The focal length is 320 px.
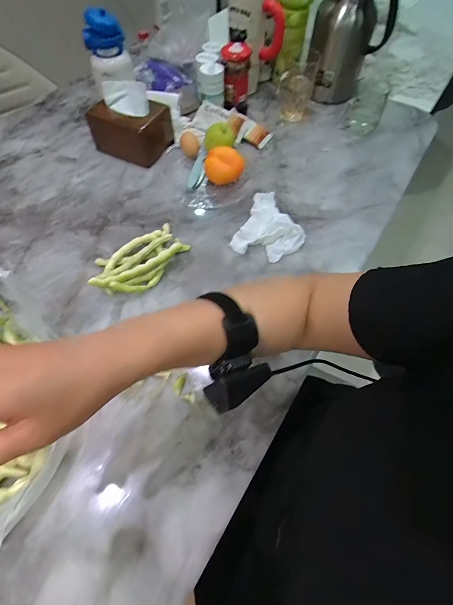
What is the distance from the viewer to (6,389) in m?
0.189

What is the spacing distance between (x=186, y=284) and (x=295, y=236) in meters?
0.219

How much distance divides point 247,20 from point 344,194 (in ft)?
1.406

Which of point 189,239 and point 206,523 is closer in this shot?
point 206,523

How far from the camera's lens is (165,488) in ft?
1.249

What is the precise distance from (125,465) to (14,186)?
0.597 meters

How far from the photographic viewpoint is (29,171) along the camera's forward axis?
0.679 metres

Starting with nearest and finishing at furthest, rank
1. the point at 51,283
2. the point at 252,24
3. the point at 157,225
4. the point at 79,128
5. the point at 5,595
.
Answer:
the point at 5,595 < the point at 51,283 < the point at 157,225 < the point at 252,24 < the point at 79,128

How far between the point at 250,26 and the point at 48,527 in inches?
37.36

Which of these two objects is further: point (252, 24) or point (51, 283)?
point (252, 24)

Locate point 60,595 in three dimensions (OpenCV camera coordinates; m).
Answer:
(-0.173, 0.306, 0.333)

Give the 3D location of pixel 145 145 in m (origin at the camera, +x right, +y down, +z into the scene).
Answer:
(-0.157, -0.305, 0.620)

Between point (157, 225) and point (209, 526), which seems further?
point (157, 225)

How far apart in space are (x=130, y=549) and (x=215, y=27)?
3.318ft

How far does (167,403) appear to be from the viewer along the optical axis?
427mm

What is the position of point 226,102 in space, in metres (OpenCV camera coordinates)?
(0.000, -0.454, 0.724)

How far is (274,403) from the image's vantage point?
1.425 ft

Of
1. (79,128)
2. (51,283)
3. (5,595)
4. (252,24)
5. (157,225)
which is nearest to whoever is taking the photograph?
(5,595)

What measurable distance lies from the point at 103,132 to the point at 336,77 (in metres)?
0.573

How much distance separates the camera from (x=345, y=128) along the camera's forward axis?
791 mm

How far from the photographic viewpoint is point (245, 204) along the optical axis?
0.629m

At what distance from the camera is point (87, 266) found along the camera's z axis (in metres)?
0.548

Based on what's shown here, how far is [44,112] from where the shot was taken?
0.785 metres
